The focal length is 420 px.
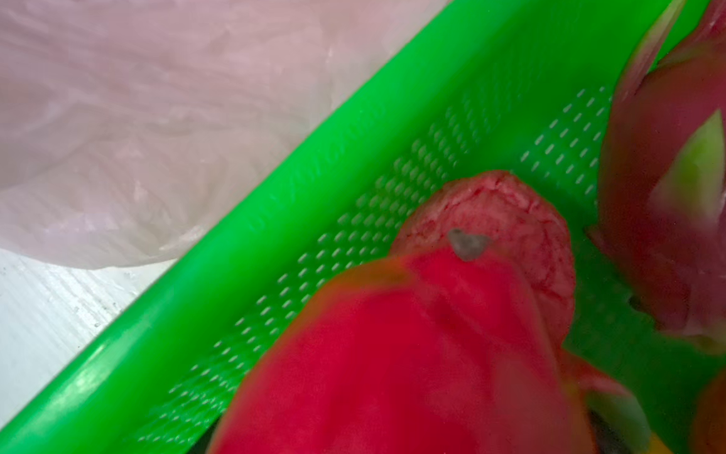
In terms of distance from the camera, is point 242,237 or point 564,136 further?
point 564,136

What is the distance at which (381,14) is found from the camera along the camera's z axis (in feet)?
0.356

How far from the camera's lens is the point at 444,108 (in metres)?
0.117

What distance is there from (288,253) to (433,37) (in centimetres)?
6.3

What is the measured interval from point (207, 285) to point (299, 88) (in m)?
0.047

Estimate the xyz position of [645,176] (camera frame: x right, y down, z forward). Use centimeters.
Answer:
(10.3, -1.7, 14.2)

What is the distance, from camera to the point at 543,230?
129 millimetres

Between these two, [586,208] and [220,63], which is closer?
[220,63]

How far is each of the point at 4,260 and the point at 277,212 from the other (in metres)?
0.167

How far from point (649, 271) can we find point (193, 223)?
0.165m

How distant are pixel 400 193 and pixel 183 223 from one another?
0.073 m

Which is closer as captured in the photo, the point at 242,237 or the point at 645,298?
the point at 242,237

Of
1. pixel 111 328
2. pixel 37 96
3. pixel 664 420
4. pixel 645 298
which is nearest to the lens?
pixel 37 96

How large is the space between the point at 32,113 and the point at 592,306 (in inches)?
8.26

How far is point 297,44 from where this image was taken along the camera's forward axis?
97 mm

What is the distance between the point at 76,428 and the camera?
9.5 centimetres

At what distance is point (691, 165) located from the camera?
0.124m

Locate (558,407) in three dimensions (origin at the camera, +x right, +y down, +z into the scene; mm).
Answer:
(35, 30, 74)

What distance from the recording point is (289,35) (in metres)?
0.095

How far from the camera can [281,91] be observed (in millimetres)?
99

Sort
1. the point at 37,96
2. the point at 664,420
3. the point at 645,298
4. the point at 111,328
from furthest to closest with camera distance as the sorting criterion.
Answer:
the point at 664,420 > the point at 645,298 > the point at 111,328 > the point at 37,96

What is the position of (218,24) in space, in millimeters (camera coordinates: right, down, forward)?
(-28, -38, 85)

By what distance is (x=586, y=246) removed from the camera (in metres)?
0.196
